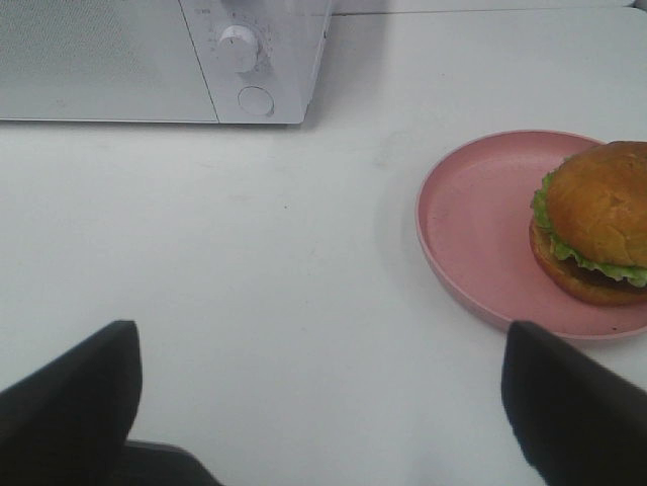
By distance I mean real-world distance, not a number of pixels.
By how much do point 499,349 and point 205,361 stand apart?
0.704ft

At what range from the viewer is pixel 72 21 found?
46.6cm

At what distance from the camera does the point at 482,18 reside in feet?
2.118

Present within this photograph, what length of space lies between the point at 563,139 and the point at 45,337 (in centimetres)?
47.0

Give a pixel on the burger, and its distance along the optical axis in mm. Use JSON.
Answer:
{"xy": [596, 224], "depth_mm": 323}

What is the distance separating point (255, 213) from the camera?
1.544ft

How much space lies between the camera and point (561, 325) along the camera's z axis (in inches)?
14.30

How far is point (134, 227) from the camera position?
0.474 metres

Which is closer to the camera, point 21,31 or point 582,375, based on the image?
point 582,375

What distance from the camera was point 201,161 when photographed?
525 millimetres

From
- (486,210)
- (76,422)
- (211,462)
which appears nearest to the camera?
(76,422)

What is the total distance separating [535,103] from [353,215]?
0.239 metres

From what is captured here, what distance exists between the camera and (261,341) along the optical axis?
1.260 feet

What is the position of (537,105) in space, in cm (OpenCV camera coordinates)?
(22.2, -12.2, 52.8)

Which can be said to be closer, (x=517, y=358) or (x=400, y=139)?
(x=517, y=358)

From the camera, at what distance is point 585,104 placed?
0.522 m

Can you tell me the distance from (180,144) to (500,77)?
1.184ft

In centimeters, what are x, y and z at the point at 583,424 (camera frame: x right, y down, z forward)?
(4.6, 3.6, 9.1)
